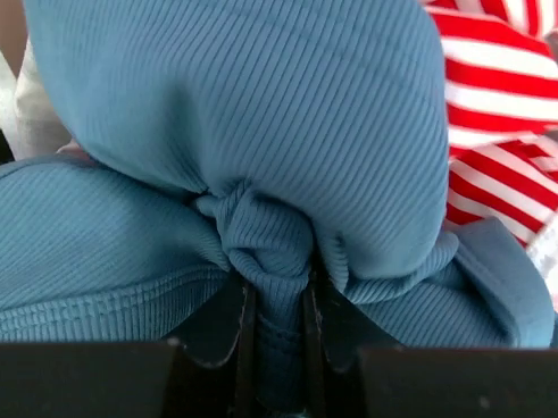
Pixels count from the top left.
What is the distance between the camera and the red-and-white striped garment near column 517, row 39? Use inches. 4 in
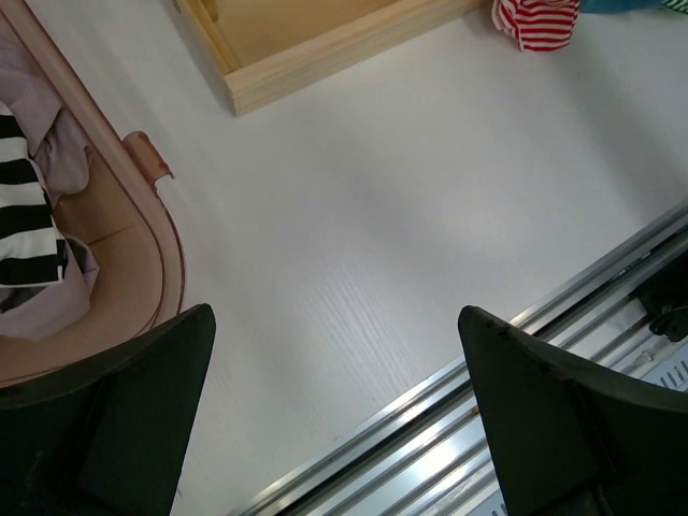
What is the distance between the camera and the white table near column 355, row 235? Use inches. 16 in
